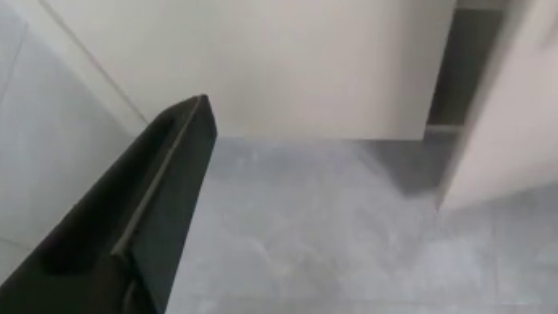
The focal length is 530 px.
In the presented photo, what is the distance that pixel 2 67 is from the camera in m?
0.553

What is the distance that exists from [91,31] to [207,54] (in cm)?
11.4

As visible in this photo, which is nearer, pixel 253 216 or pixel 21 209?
pixel 21 209

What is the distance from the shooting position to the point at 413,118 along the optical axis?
0.670 metres

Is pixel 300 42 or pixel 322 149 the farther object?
pixel 322 149

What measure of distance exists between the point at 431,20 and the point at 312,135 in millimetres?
308

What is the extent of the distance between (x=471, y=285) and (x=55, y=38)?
0.640 m

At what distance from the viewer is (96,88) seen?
0.678 meters

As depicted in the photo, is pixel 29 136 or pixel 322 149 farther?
pixel 322 149

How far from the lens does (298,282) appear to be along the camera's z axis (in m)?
0.818

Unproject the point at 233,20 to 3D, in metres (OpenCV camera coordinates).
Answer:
(-0.040, -0.131, 0.512)

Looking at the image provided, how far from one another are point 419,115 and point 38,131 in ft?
1.427

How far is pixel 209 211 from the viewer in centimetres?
87.6

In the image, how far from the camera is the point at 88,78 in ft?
2.177

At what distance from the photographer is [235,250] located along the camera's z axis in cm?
84.8

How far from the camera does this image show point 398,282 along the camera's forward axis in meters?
0.795

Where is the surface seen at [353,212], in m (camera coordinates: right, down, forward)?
(0.122, 0.088, 0.838)

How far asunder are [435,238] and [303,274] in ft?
0.698

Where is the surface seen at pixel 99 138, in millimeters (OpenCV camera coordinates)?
(-221, -25, 717)

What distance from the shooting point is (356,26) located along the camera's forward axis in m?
0.493

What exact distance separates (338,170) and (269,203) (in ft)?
0.402
